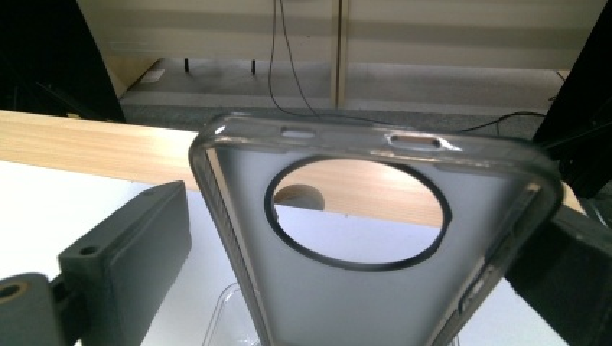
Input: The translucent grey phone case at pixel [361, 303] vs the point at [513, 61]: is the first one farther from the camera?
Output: no
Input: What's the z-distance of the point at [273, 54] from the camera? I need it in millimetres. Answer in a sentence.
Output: The distance between the lens and the point at [273, 54] is 1347 millimetres.
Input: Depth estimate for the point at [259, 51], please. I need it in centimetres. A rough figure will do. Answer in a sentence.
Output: The depth of the point at [259, 51] is 134 centimetres.
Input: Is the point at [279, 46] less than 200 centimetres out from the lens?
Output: yes
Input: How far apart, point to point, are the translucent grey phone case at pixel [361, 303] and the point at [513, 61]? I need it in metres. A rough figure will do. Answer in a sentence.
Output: As the crow flies, the translucent grey phone case at pixel [361, 303] to the point at [513, 61] is 1.45 metres.
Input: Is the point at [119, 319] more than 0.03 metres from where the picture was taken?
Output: yes
